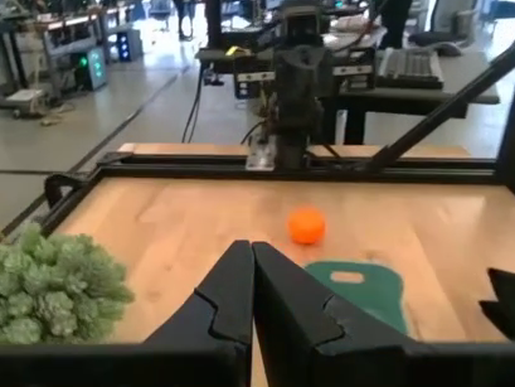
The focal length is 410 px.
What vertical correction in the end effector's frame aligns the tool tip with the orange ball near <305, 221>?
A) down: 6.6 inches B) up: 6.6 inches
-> A
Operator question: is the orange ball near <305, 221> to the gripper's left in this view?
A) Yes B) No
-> B
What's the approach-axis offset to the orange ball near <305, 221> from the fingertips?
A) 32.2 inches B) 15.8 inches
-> B
